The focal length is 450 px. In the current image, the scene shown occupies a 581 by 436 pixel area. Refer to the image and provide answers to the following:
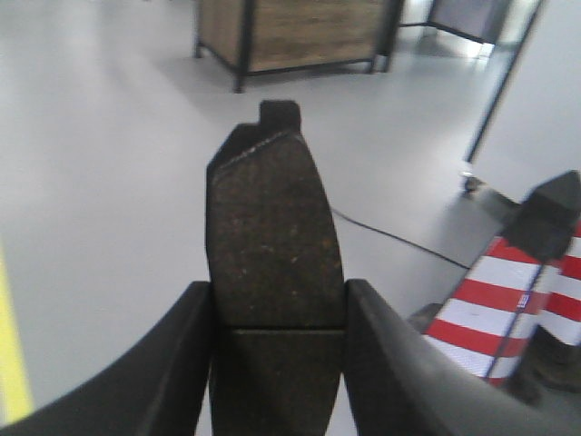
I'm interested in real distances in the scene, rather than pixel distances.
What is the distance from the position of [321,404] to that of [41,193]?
1.858m

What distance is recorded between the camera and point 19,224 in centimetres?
157.7

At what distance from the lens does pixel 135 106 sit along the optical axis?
7.930ft

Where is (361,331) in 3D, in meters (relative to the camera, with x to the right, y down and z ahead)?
(0.019, 0.031, 0.106)

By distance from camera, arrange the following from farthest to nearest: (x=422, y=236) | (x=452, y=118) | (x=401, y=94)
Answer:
(x=401, y=94)
(x=452, y=118)
(x=422, y=236)

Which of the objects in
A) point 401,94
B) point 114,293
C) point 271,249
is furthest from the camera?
point 401,94

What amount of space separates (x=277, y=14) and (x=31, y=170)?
1.544m

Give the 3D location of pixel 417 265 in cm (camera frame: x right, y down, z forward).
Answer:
(50.0, 24.2, 163.8)

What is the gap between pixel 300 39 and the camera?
2737 millimetres

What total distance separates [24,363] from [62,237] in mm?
493

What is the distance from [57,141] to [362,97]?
1.794 metres

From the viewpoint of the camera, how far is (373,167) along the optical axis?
85.66 inches

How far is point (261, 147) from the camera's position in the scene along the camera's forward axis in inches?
4.88

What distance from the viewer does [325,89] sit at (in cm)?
292.0

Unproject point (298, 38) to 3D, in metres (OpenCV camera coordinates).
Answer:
(0.108, -0.978, 2.724)

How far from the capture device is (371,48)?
10.200 feet

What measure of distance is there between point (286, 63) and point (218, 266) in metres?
2.803

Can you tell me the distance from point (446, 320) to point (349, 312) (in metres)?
1.107

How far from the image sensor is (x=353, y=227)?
1787mm

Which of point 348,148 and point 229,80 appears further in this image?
point 229,80

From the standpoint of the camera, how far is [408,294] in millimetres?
1520

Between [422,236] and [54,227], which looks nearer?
[54,227]

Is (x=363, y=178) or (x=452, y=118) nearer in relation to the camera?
(x=363, y=178)
